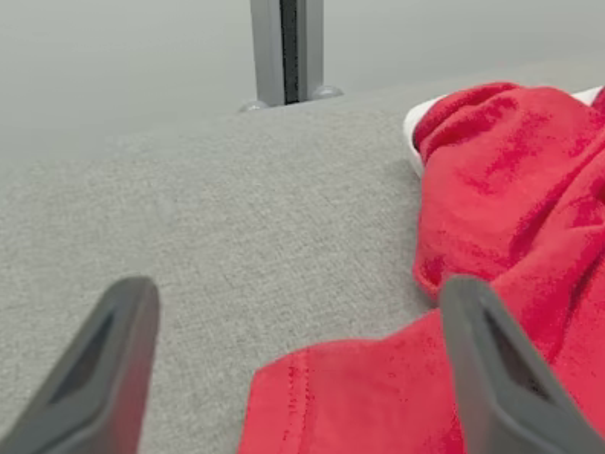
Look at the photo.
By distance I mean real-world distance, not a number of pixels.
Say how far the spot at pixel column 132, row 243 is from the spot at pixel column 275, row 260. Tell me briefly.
Around 61 mm.
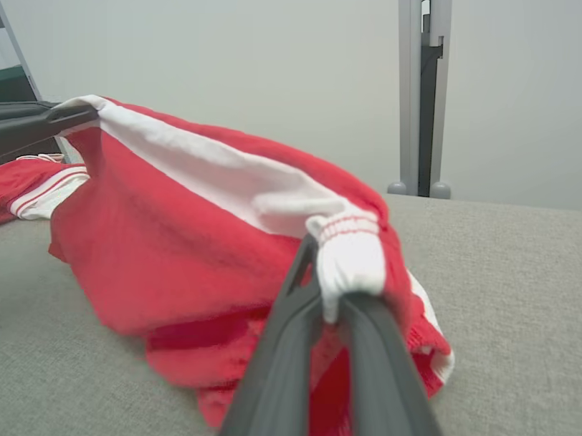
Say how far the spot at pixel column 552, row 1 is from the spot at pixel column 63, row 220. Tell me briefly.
Around 640 mm.
